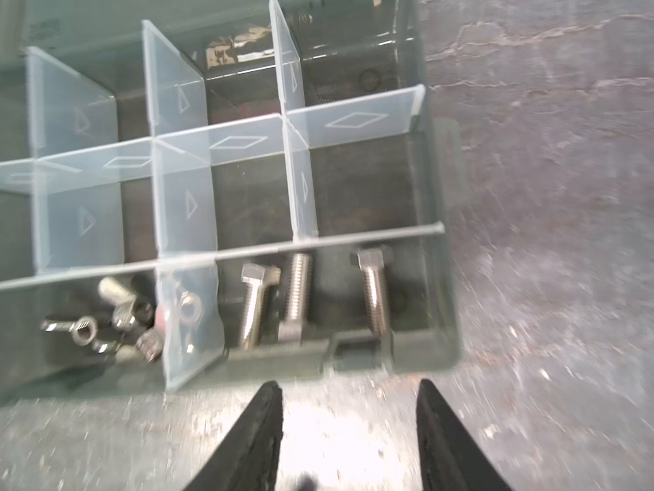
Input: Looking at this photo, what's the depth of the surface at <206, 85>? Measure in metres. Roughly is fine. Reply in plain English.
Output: From the viewpoint of this photo, the surface at <206, 85> is 0.22 metres away.
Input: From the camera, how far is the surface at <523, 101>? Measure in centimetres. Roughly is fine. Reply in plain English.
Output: From the lens, the surface at <523, 101> is about 18 centimetres away.
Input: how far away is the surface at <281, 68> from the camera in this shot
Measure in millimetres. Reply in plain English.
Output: In this image, the depth of the surface at <281, 68> is roughly 155 millimetres.
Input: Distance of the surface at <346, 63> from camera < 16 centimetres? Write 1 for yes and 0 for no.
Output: 0
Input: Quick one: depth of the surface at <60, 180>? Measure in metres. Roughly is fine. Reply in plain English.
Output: Relative to the camera, the surface at <60, 180> sits at a depth of 0.19 metres.
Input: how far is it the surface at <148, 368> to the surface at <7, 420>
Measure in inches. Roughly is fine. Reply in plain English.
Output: In the real scene, the surface at <148, 368> and the surface at <7, 420> are separated by 6 inches, point to point.
